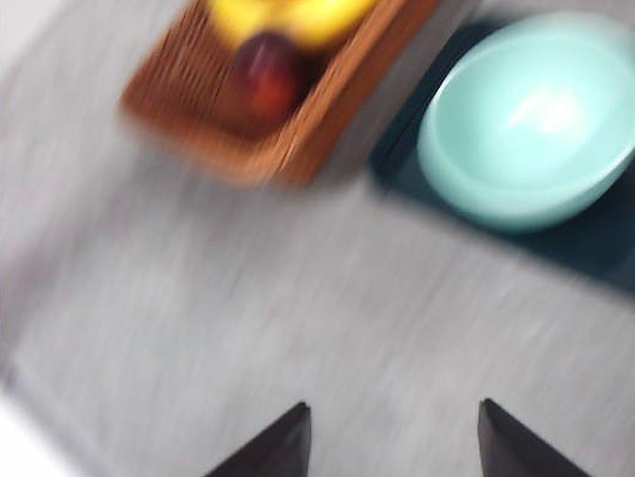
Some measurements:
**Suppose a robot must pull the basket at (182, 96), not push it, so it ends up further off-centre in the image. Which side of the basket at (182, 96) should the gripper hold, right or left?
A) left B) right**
A) left

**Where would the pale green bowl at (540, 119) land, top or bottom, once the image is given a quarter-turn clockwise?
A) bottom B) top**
A) bottom

